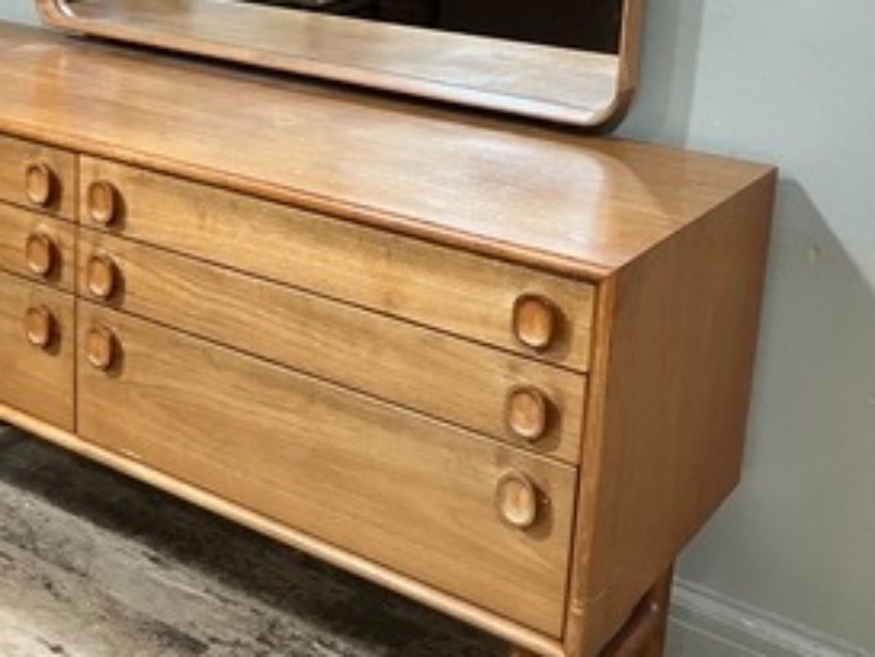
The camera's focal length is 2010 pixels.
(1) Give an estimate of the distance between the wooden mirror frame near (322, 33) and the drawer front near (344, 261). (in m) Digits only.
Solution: 0.59
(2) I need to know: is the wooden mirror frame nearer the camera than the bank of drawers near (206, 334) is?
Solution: nope
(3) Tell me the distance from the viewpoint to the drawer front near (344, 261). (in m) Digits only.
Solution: 2.29
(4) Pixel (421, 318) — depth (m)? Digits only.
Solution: 2.24
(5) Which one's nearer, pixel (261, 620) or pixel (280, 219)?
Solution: pixel (280, 219)
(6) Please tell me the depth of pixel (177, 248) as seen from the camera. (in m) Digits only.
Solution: 2.43
